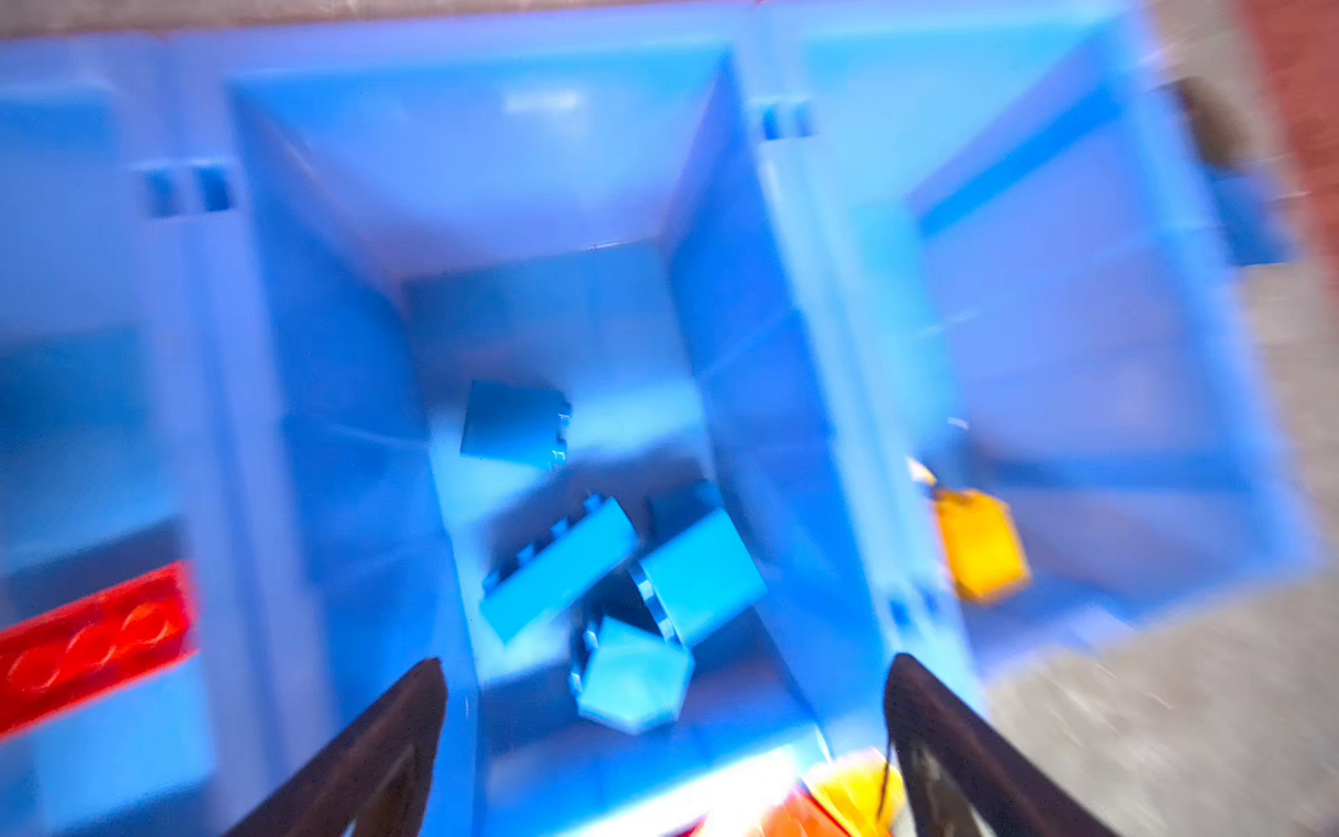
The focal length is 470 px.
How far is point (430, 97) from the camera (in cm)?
13.1
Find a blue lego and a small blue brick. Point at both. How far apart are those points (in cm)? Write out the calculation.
Blue lego: at (518, 420), depth ≈ 20.3 cm
Small blue brick: at (630, 690), depth ≈ 18.6 cm
Difference in the image plane ≈ 11.1 cm
Depth difference = 20.3 - 18.6 = 1.7 cm
Straight-line distance = √(difference in the image plane² + depth difference²) = √(11.1² + 1.7²) = 11.2 cm
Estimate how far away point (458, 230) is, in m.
0.19
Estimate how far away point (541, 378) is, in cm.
22.3
